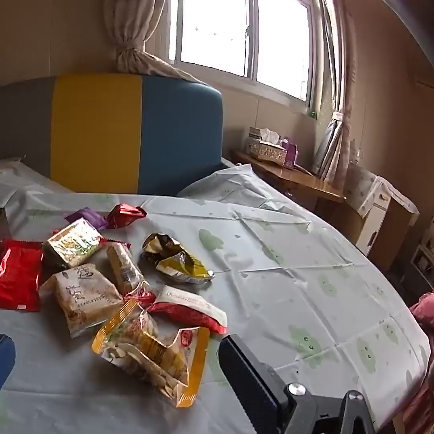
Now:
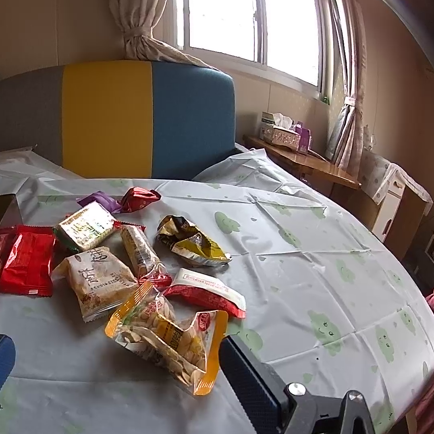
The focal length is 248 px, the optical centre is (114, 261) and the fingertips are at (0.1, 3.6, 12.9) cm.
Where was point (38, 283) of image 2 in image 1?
[26, 298]
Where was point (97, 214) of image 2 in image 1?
[84, 231]
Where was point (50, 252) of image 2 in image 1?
[38, 268]
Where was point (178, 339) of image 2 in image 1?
[161, 355]
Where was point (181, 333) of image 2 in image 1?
[164, 350]
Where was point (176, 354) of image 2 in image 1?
[159, 369]
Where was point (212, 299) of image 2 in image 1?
[194, 316]
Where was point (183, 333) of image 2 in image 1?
[166, 349]
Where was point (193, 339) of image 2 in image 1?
[176, 355]
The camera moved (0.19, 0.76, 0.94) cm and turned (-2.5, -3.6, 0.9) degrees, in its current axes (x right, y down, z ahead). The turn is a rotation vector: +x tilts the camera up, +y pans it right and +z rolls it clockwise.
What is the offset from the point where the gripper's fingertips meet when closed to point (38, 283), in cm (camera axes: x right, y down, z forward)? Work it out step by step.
In image 1: (26, 298)
Lens distortion: small
Without the rotation = (26, 298) rotated by (2.5, 3.6, -0.9) degrees = (44, 288)
Disparity in x = 44 − 38 = 6 px, too small to triangulate
Depth by eye ≈ 26.7 cm
Right of the camera ≈ -8.5 cm
Down from the camera ≈ 2.4 cm
From the fingertips = (right, down, depth) − fingertips = (-8.5, 2.4, 26.7) − (0.1, 3.6, 12.9) = (-8.6, -1.2, 13.8) cm
Would closing now pinch that exact spot? no
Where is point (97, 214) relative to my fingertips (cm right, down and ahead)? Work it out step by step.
In image 1: (84, 231)
Lens distortion: small
Without the rotation = (84, 231) rotated by (2.5, 3.6, -0.9) degrees = (99, 221)
Disparity in y = 221 − 214 = 7 px, too small to triangulate
Depth by eye ≈ 34.4 cm
Right of the camera = (x − centre x) × depth ÷ focal length = (97 − 114) × 34.4 ÷ 248 = -2.4 cm
Down from the camera = (y − centre y) × depth ÷ focal length = (214 − 261) × 34.4 ÷ 248 = -6.5 cm
From the fingertips = (right, down, depth) − fingertips = (-2.4, -6.5, 34.4) − (0.1, 3.6, 12.9) = (-2.5, -10.1, 21.5) cm
Would closing now pinch that exact spot? no
